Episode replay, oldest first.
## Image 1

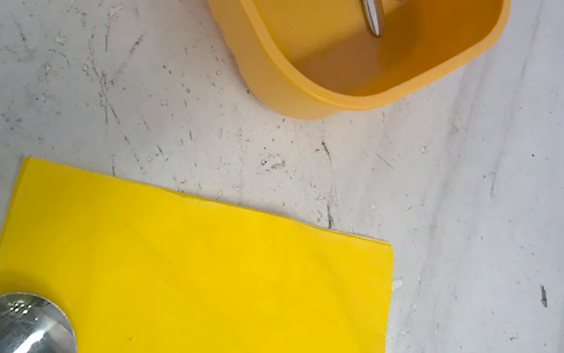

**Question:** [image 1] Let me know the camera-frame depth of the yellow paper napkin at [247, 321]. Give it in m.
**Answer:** 0.251 metres

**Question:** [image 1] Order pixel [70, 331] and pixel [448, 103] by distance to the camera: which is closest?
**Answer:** Pixel [70, 331]

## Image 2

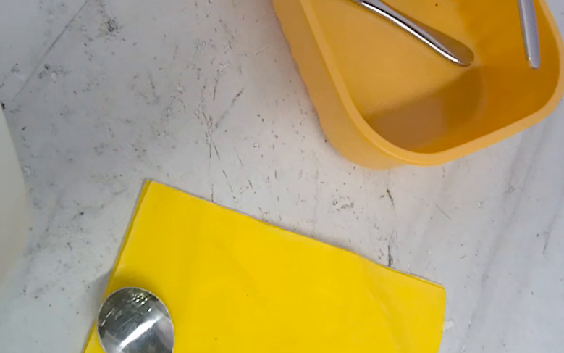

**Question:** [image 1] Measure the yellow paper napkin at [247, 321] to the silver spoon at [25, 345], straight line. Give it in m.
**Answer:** 0.098 metres

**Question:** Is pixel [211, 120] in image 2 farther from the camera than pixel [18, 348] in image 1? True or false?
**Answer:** True

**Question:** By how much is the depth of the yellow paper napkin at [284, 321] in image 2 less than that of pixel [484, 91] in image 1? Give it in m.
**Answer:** 0.048 metres

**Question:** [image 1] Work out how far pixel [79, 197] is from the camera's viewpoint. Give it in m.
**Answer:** 0.233 metres

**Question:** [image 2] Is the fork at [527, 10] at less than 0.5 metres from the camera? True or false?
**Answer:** True

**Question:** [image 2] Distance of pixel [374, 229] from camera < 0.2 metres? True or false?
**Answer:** False

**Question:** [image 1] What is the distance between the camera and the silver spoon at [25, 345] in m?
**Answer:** 0.207 metres

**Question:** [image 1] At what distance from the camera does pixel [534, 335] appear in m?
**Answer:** 0.317 metres

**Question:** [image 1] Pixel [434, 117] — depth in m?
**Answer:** 0.317 metres

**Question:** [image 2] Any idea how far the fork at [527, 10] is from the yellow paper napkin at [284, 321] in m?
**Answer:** 0.235 metres

